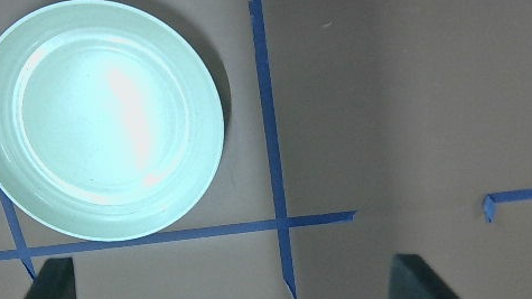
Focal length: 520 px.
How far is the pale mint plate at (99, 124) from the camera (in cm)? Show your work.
True size ≈ 19.6 cm
Opposite edges: (98, 0), (98, 239)
Apparent size = 239 − 0 = 239 px
Depth = focal length × true size / apparent size = 520 × 19.6 / 239 = 42.6 cm
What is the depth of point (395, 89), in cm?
40.4
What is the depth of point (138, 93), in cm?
41.2
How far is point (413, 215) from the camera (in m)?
0.441
